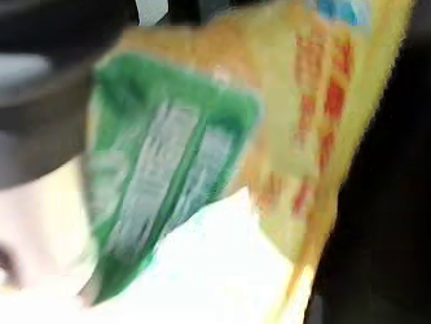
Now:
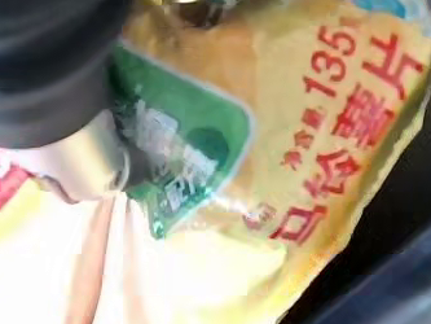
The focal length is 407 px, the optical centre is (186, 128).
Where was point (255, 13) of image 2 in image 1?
moved
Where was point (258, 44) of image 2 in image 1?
moved
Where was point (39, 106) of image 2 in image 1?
on the gripper
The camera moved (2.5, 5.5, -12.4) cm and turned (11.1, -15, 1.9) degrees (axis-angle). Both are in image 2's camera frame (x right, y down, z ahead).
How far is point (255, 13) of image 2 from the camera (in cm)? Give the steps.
Match in image 1: it moved, so can't triangulate
Depth ≈ 9.1 cm
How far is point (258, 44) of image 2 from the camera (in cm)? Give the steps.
Match in image 1: it moved, so can't triangulate
Depth ≈ 8.6 cm
